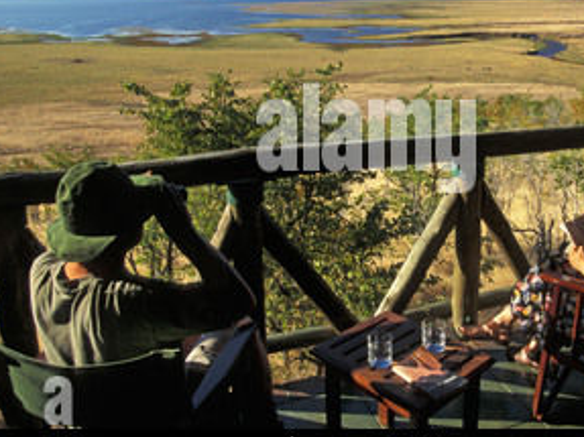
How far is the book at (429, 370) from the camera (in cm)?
202.7
